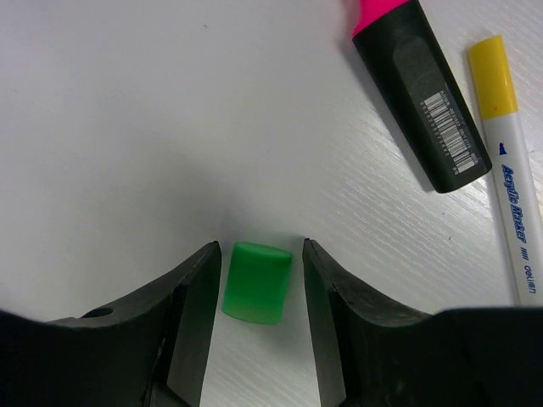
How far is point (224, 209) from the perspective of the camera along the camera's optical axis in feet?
0.49

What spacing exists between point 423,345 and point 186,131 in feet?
0.43

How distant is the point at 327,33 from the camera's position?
0.14 meters

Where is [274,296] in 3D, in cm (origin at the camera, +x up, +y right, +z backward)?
(-3.8, 0.1, -14.3)

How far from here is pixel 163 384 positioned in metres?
0.07

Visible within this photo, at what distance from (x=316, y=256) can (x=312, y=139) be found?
52mm

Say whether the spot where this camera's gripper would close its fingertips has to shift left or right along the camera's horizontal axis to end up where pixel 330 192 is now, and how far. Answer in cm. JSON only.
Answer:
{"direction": "right", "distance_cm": 3.0}

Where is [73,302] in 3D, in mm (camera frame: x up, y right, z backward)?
(-47, -97, -160)

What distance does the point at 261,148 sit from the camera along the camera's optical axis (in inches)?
5.72

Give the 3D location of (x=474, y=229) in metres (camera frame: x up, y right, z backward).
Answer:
(-0.010, 0.088, -0.145)

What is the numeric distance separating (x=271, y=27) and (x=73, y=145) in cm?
10.2

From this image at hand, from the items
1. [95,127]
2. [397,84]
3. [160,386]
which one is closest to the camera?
[160,386]

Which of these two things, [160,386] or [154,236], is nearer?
[160,386]

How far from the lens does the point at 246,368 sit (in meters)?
0.16

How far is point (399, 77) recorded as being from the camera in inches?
4.91

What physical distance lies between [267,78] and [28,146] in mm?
113

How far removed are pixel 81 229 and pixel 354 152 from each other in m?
0.13

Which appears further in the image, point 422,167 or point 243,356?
point 243,356

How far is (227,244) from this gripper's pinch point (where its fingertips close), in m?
0.02

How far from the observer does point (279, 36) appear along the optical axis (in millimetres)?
139

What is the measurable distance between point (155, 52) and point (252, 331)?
0.13 m

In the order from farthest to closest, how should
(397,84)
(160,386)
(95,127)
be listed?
(95,127), (397,84), (160,386)

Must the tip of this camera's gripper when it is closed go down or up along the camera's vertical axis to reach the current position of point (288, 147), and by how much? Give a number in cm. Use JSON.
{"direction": "up", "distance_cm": 4.4}

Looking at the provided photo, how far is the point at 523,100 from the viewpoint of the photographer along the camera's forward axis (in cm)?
13.6

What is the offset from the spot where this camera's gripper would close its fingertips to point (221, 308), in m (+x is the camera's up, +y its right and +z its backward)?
(-0.029, -0.019, -0.007)

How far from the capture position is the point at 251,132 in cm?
14.5

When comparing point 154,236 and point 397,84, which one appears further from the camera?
point 154,236
